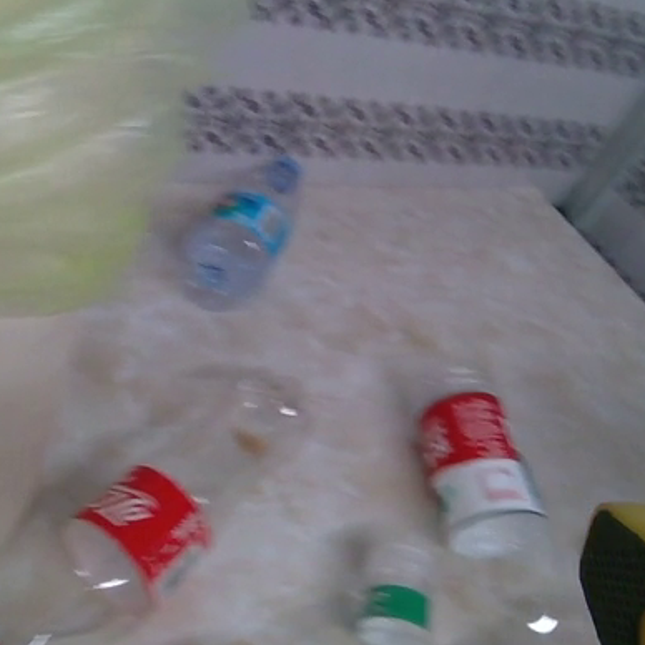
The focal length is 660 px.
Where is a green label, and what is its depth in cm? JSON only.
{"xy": [399, 602], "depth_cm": 35.0}
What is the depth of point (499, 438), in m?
0.432
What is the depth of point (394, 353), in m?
0.556
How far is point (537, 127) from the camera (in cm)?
76.5
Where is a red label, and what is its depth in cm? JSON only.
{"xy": [148, 514], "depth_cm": 32.7}
